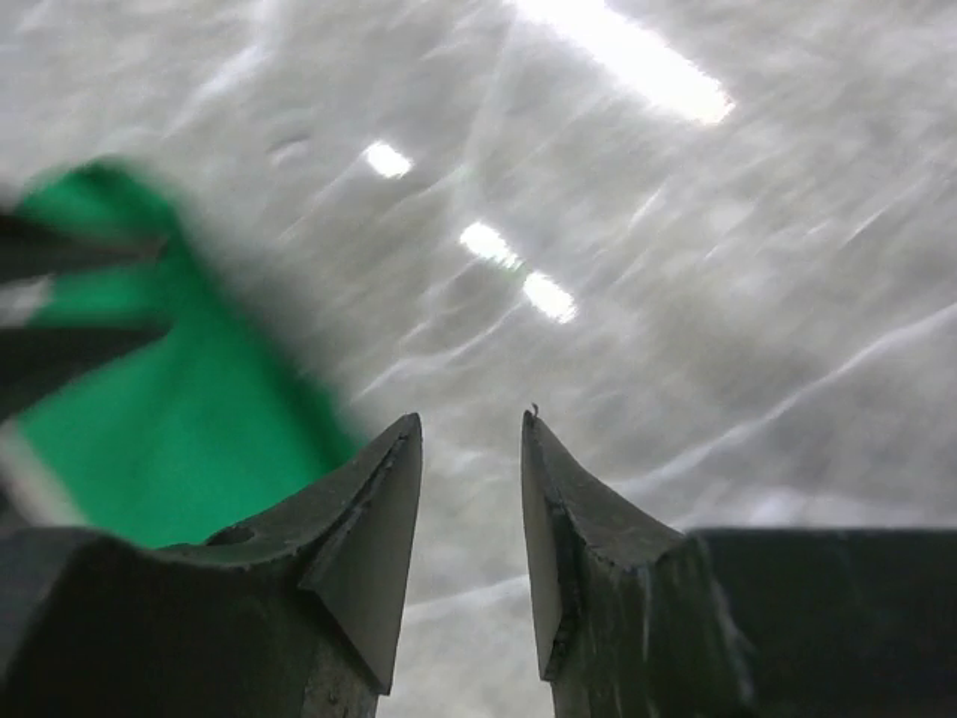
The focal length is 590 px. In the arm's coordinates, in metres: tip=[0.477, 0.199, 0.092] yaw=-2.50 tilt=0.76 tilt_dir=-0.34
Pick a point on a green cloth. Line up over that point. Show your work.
Green cloth: pixel (174, 442)
Where the gripper would land: (574, 360)
Gap right in the picture ~ -0.209 m
Gap up in the picture ~ -0.064 m
Picture right, in the arm's axes = (cos(yaw), sin(yaw)) = (cos(-2.50), sin(-2.50)) = (-0.801, -0.598)
Picture up, in the arm's axes = (-sin(yaw), cos(yaw)) = (0.598, -0.801)
Move = gap right * picture right + gap up * picture up = -0.209 * (-0.801, -0.598) + (-0.064) * (0.598, -0.801) = (0.129, 0.176) m
Target = tip + move = (0.477, 0.199) + (0.129, 0.176) = (0.606, 0.375) m
Length of the move = sqrt(0.129**2 + 0.176**2) = 0.218 m
Already lined up (within 0.02 m)? 0.218 >= 0.02, so no
